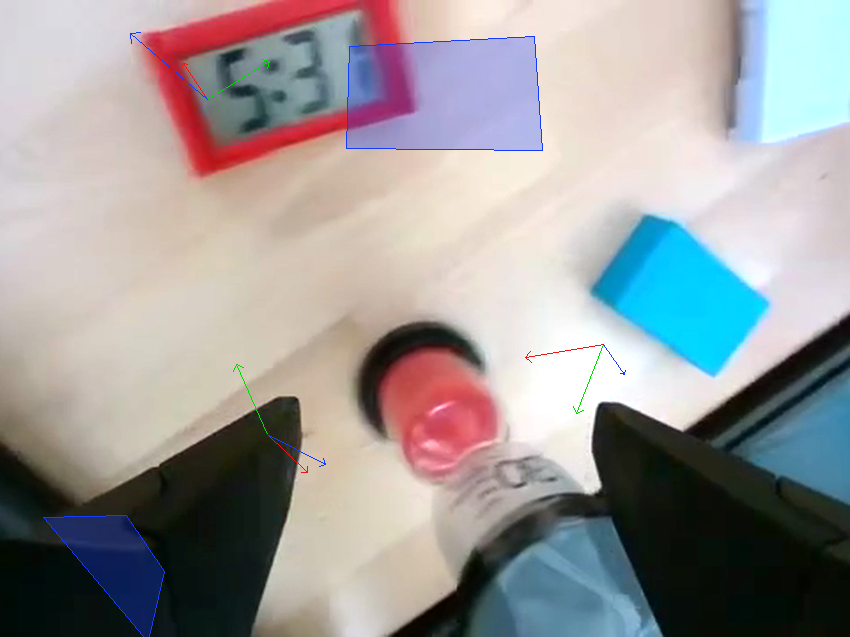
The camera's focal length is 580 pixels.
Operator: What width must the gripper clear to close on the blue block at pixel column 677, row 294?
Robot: approximately 35 millimeters
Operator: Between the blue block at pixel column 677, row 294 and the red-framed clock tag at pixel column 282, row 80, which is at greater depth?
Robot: the blue block
